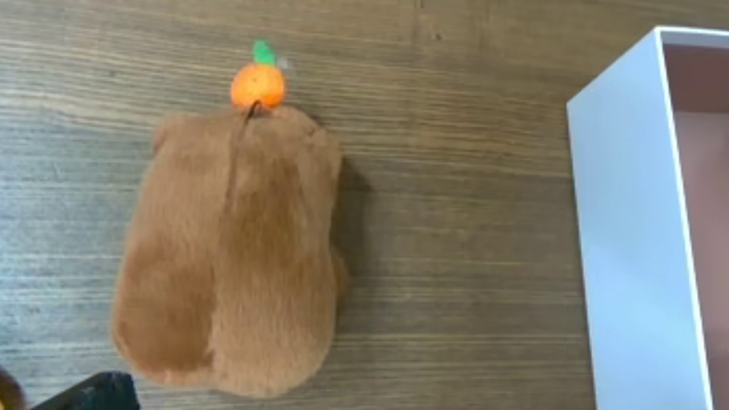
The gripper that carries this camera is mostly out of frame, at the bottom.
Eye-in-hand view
The fingertips would draw even with the brown plush after a forward move of 10 centimetres.
To bring the tool in line with the brown plush, nudge it left.
